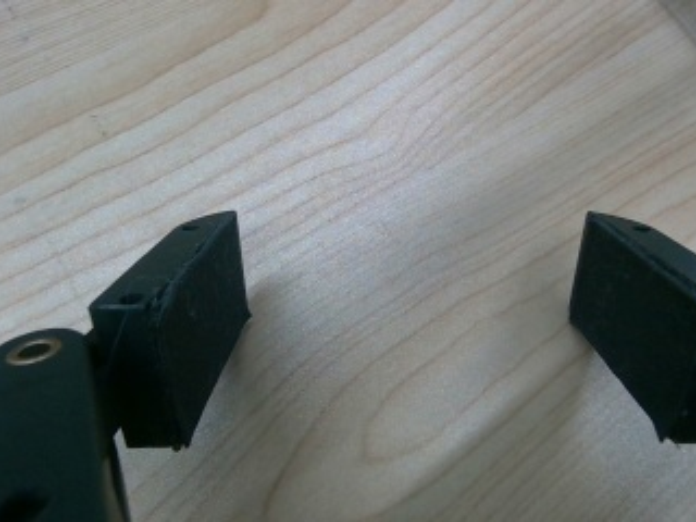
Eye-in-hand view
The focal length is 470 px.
Is pixel <570, 275> farther from the camera than pixel <151, 355>? True or false?
true
How far is pixel <531, 42> beyond pixel <444, 351> as seen from the camera in centimetres?
4
Tell me the distance from the viewpoint to pixel <346, 479>. Use centimetres.
9
what depth is pixel <366, 242> at
Use centimetres.
11
